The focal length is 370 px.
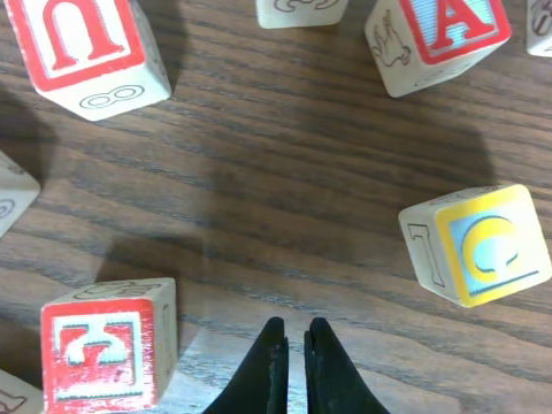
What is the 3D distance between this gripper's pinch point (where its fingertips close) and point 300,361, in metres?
0.042

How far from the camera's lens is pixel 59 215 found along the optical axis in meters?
0.130

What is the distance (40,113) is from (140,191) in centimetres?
4.3

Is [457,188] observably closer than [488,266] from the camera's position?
No

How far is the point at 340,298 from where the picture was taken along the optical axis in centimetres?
13.2

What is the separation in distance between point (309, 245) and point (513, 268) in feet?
0.207

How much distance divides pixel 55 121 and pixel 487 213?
14.1cm

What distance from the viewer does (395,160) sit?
133mm

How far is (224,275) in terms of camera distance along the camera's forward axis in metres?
0.131

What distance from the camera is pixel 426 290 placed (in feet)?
0.437

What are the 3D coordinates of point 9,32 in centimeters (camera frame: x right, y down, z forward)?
(-9.0, -5.9, 13.0)

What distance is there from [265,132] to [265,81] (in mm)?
18

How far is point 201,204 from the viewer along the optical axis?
131 mm

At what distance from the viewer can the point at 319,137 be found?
133mm

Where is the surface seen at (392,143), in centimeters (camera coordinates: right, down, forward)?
(4.2, -2.3, 13.4)

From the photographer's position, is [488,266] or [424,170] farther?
[424,170]

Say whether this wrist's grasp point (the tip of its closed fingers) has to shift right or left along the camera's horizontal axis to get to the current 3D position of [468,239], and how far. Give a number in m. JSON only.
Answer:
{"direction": "right", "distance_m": 0.051}

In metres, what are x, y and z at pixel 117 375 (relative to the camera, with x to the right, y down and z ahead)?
(-0.042, 0.044, 0.100)

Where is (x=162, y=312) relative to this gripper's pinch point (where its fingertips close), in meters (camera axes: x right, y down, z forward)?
(-0.037, -0.003, 0.016)

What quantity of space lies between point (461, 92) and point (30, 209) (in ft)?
0.518

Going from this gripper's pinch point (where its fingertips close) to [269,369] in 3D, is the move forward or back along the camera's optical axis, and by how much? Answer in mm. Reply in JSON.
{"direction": "back", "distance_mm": 28}

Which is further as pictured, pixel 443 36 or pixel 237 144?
pixel 237 144

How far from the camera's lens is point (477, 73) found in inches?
5.30

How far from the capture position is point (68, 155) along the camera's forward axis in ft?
0.428

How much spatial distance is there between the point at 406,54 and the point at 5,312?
0.508ft
